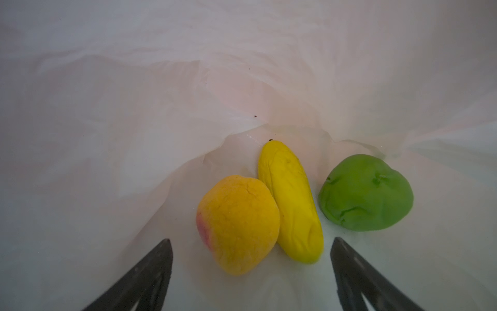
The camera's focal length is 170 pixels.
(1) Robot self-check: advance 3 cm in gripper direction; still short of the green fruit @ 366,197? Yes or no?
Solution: Yes.
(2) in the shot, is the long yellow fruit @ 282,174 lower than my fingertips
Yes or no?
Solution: No.
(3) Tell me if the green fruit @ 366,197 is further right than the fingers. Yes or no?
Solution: Yes.
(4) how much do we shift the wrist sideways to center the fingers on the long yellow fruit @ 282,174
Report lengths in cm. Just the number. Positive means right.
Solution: 3.3
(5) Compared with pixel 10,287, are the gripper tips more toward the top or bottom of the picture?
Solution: Top.
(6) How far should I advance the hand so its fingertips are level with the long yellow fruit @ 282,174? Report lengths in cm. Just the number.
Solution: 8.0
